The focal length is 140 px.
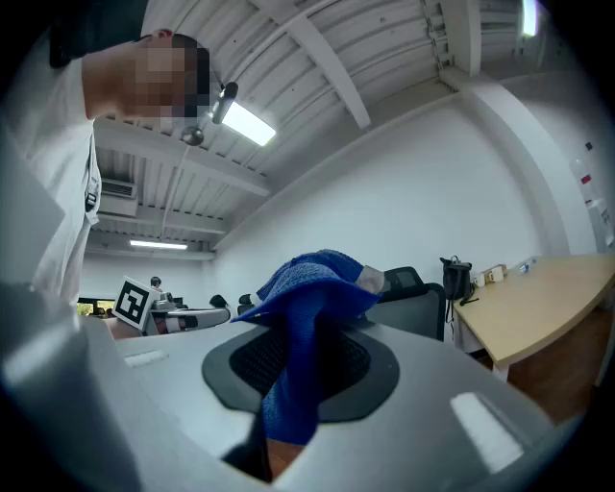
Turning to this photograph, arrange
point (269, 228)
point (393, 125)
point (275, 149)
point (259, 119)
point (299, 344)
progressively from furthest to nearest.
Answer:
1. point (269, 228)
2. point (275, 149)
3. point (393, 125)
4. point (259, 119)
5. point (299, 344)

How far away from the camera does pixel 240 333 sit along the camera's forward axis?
0.207ft

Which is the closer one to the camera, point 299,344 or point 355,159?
point 299,344

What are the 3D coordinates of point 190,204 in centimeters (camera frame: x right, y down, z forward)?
(-209.3, -70.4, 213.1)

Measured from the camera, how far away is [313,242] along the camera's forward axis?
5.555ft

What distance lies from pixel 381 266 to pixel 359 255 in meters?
0.228

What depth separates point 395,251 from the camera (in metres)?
1.158

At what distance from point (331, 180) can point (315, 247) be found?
0.794m

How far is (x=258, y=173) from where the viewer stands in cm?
189.7

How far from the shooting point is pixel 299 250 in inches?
71.98

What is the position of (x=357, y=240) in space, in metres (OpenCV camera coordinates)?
(0.486, -0.028, 1.375)

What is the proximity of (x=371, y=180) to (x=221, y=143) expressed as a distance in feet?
5.497

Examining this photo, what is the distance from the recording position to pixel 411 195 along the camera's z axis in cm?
106.9

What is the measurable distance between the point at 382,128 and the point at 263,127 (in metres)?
1.161

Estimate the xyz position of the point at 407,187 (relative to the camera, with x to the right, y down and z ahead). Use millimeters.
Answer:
(880, -493, 1089)

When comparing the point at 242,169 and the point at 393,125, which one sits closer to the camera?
the point at 393,125

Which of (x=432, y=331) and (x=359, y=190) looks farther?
(x=359, y=190)

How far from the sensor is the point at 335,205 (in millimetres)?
1527

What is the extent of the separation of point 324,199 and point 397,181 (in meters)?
0.789

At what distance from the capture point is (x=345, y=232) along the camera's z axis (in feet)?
4.791

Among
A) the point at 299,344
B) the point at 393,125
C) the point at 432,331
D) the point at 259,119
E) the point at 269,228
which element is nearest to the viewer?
the point at 299,344

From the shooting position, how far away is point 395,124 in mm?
1097

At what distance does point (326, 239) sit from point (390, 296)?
99.7cm
